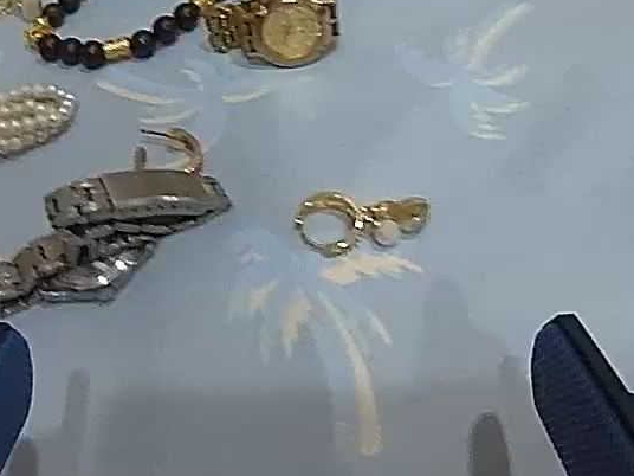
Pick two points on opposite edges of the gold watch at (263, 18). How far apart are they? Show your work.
True size ≈ 3.7 cm
Edges: (207, 18), (336, 18)
Apparent size = 336 - 207 = 129 px
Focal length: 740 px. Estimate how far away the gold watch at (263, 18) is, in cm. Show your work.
Depth = focal length * true size / apparent size = 740 * 3.7 / 129 = 21.2 cm
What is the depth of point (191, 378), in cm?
14.7
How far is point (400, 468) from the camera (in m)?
0.13
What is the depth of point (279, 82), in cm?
20.3
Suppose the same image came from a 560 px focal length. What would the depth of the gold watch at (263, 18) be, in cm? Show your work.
Depth = focal length * true size / apparent size = 560 * 3.7 / 129 = 16.1 cm
